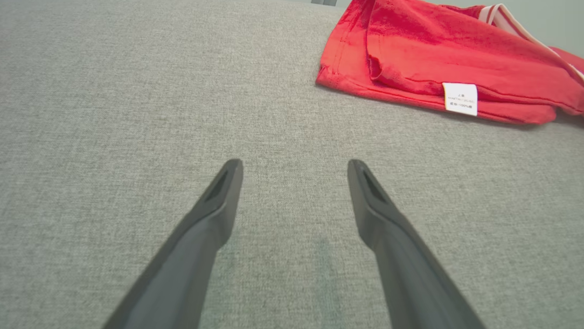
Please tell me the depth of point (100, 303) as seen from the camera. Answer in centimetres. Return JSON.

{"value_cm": 10.7}

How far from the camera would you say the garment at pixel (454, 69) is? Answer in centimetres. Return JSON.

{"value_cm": 22.9}

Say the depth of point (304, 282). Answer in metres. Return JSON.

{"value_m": 0.125}

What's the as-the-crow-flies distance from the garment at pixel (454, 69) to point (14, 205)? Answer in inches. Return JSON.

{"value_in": 12.4}

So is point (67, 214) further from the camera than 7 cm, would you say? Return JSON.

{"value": true}

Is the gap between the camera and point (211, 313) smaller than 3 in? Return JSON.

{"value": false}

